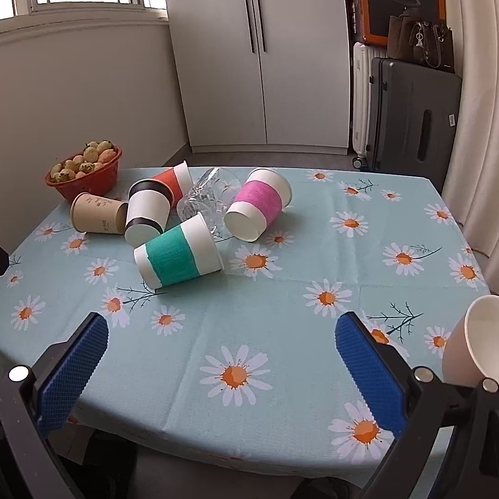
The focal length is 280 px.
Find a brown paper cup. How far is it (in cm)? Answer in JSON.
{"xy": [99, 219], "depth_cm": 41.8}
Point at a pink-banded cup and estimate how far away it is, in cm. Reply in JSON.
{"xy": [259, 205], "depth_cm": 36.5}
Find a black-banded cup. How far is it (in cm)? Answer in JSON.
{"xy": [147, 211], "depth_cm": 38.4}
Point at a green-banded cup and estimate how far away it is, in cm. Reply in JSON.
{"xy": [179, 257], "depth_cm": 30.9}
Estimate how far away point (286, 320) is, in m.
0.282
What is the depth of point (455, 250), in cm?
30.5
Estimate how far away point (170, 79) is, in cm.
148.2
